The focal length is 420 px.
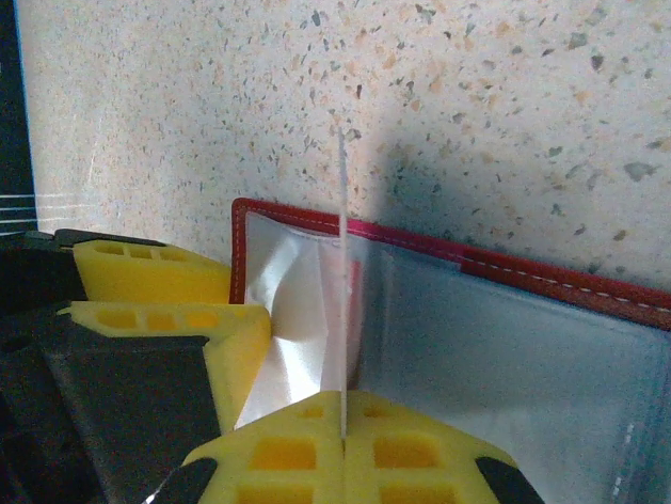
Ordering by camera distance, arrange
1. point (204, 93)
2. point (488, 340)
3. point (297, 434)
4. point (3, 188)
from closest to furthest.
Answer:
point (297, 434) → point (488, 340) → point (204, 93) → point (3, 188)

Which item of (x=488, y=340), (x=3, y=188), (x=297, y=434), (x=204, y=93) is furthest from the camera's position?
(x=3, y=188)

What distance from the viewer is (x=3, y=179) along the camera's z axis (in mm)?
565

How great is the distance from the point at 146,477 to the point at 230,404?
3.0 cm

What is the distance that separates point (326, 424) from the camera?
0.074 m

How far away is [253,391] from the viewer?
0.561ft

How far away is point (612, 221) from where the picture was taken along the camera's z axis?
0.250 feet

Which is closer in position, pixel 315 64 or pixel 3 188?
pixel 315 64

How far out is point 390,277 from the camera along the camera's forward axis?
0.368 ft

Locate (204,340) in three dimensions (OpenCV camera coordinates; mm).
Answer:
(-36, 24, 116)

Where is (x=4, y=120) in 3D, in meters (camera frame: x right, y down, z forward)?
(-0.422, -0.168, 0.533)

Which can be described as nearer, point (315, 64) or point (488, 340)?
point (488, 340)

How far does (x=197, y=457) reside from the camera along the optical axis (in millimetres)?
64

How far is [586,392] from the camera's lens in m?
0.079

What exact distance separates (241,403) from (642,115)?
12.3 centimetres

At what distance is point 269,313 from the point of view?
15.2 cm

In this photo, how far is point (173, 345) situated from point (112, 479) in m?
0.041

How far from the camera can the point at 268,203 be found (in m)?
0.153

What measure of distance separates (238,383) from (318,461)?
6.9cm

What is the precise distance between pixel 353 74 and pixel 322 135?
0.067 ft

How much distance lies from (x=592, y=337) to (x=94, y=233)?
6.70 inches

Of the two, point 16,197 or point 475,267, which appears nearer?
point 475,267

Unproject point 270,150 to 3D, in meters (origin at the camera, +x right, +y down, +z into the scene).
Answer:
(-0.023, -0.037, 0.151)
